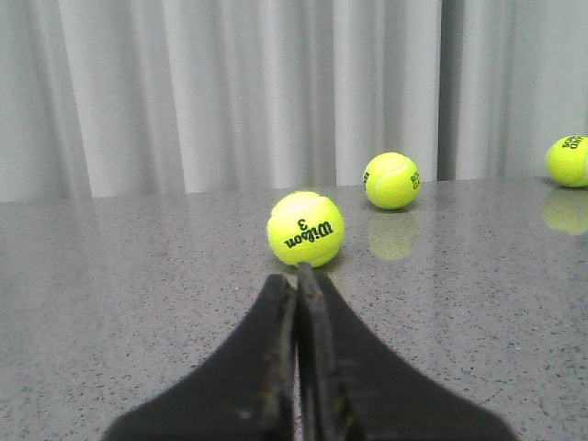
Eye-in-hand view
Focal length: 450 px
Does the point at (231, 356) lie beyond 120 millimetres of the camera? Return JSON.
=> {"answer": false}
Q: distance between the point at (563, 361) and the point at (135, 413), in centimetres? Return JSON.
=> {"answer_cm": 27.8}
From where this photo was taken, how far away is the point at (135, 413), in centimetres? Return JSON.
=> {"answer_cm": 5.6}
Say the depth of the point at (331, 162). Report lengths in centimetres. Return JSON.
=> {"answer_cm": 67.4}
